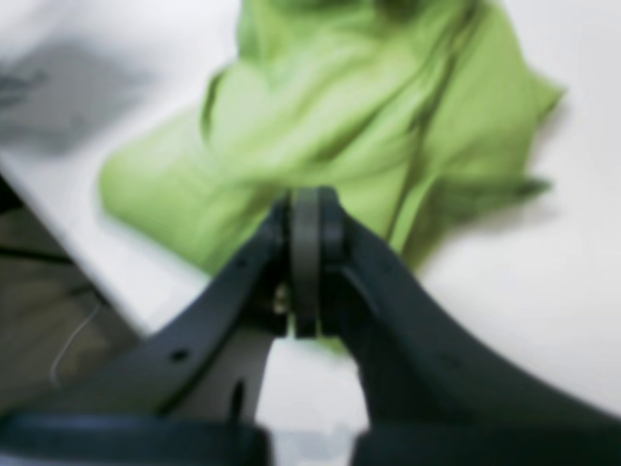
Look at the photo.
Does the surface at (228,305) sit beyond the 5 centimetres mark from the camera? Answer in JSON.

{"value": true}

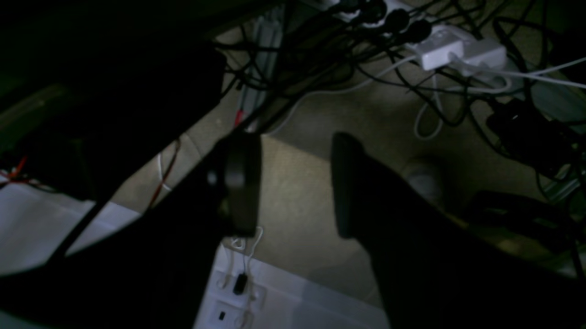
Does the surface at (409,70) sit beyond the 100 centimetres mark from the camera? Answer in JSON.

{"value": false}

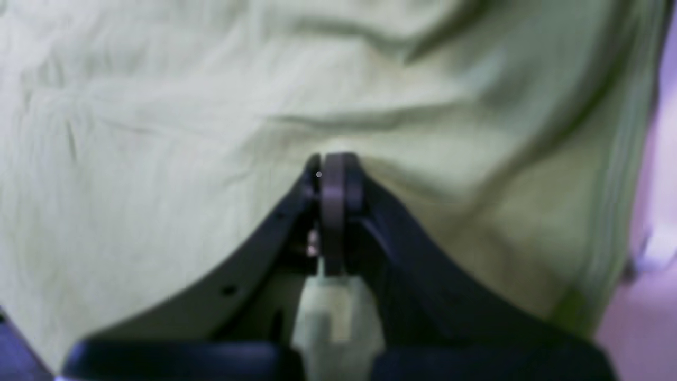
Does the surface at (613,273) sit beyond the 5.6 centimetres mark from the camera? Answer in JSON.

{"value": true}

